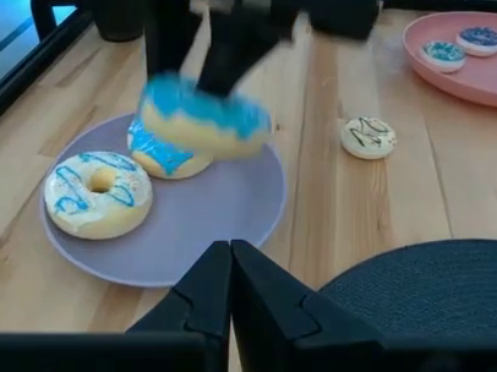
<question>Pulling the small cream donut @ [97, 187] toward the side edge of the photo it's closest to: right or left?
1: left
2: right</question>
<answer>1</answer>
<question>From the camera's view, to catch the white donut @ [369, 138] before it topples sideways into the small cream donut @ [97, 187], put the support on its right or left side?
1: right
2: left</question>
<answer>2</answer>
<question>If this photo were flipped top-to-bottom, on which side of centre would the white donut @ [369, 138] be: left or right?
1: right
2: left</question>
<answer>1</answer>
